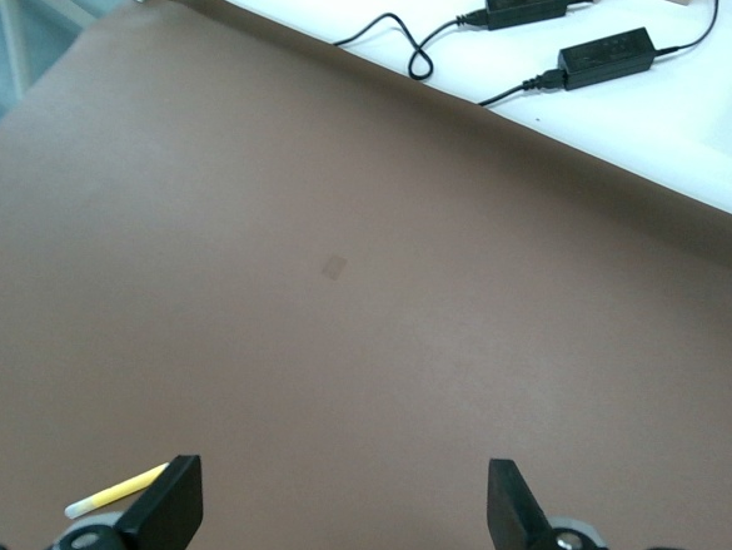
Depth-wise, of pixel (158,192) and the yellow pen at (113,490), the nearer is the yellow pen at (113,490).
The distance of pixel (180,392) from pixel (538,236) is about 46 centimeters.
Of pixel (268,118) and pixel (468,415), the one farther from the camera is pixel (268,118).
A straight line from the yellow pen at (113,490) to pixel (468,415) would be 41 centimeters long.
